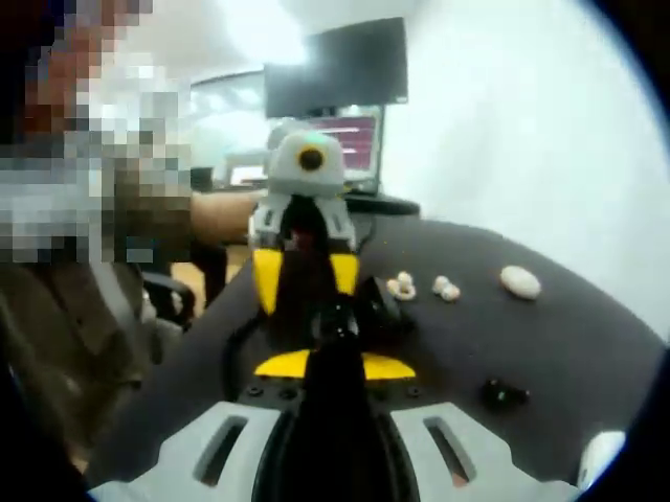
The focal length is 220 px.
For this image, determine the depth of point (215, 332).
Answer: The camera is 5.4 in from point (215, 332).
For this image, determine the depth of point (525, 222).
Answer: The camera is 20.1 in from point (525, 222).
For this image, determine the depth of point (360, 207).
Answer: The camera is 48.9 in from point (360, 207).
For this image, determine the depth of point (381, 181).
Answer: The camera is 80.4 in from point (381, 181).
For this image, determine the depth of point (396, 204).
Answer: The camera is 50.2 in from point (396, 204).
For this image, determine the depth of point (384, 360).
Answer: The camera is 3.6 in from point (384, 360).
